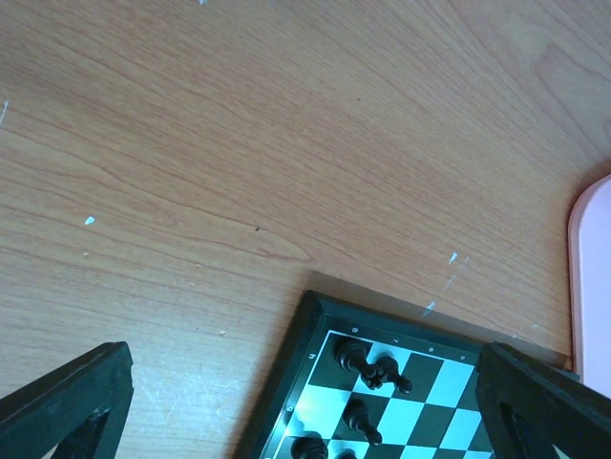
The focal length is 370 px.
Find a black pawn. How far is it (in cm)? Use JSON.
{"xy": [391, 373], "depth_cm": 21.5}
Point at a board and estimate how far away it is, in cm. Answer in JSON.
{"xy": [433, 421], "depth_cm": 25.4}
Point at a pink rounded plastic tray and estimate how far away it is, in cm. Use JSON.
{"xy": [590, 215], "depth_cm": 29.4}
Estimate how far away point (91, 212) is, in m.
0.157
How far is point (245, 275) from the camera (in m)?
0.192
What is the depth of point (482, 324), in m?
0.277
